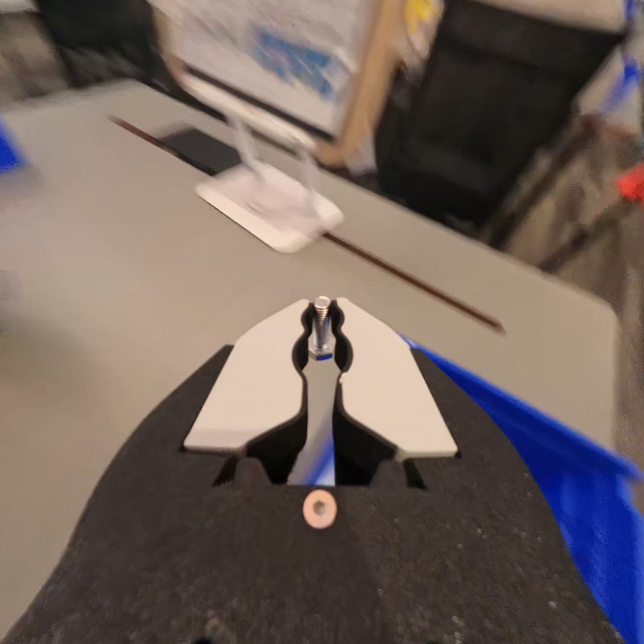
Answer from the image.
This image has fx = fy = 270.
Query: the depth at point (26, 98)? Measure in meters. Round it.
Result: Close to 2.10m.
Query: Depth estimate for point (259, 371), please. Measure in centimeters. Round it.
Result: It's about 8cm away.
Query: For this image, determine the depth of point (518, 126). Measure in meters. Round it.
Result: It's about 0.83m away.
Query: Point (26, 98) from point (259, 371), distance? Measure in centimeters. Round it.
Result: Best guess: 352cm.
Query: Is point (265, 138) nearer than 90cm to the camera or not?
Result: no
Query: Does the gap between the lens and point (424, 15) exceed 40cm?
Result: yes
